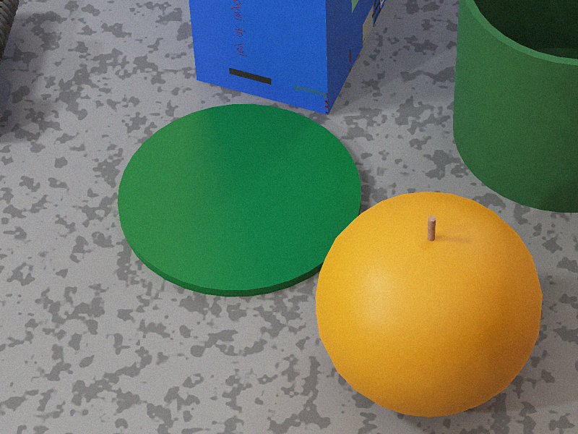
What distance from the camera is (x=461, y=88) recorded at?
713 mm

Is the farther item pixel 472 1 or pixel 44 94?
pixel 44 94

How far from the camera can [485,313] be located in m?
0.615

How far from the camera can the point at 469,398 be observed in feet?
2.064

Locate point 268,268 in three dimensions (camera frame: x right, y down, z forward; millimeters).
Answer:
(-8, 19, 701)

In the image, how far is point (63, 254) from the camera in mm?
713

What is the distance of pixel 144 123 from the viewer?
75.4cm

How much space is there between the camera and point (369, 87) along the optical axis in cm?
76.3

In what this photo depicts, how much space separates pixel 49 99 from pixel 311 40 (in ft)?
0.373

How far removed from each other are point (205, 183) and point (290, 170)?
33mm

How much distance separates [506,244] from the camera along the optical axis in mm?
629

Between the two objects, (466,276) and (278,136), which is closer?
(466,276)

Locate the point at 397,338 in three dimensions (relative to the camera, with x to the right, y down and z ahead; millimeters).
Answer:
(35, 39, 614)

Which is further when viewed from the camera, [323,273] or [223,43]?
[223,43]

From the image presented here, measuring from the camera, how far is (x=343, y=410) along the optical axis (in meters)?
0.665

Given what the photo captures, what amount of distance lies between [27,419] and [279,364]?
9.0cm

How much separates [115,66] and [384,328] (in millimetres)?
212
